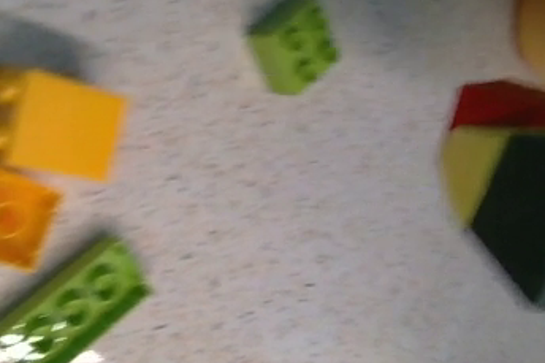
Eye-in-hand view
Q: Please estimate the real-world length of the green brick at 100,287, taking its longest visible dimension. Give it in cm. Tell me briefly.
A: Around 6.1 centimetres, longest side.
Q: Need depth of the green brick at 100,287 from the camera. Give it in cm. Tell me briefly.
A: Roughly 25.7 centimetres.
